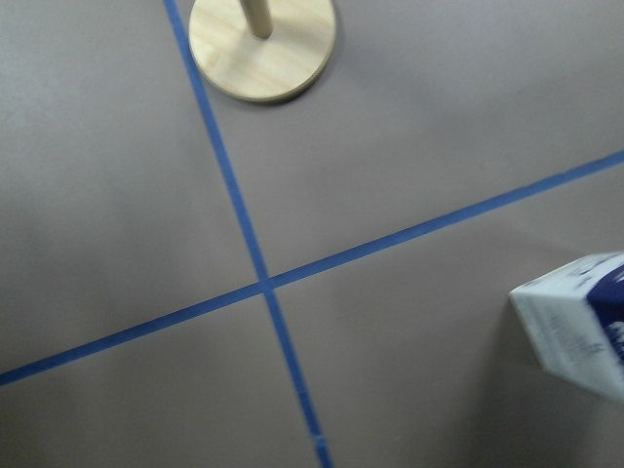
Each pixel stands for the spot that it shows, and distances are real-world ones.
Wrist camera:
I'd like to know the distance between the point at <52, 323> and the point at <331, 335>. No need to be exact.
~24 centimetres

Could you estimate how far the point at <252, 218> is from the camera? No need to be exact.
39 centimetres.

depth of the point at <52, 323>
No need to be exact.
I'd estimate 39 centimetres.

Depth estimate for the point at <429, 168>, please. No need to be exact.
Somewhere near 38 centimetres.

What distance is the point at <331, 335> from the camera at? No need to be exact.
Close to 38 centimetres.

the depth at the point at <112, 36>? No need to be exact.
Somewhere near 40 centimetres.

